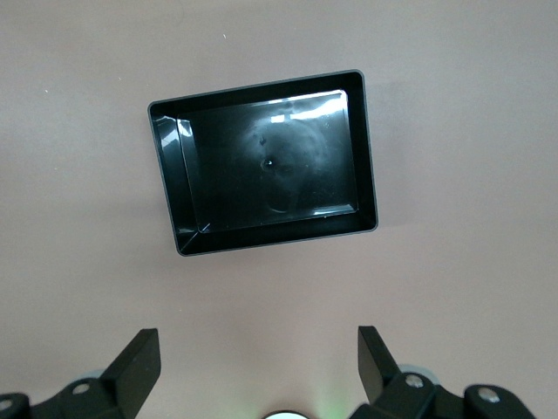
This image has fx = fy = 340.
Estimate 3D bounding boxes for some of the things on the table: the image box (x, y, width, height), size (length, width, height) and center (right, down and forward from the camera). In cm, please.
- black plastic tray: [148, 71, 230, 185], [33.2, 25.0, 7.8], [-1.8, -7.4, 57.1] cm

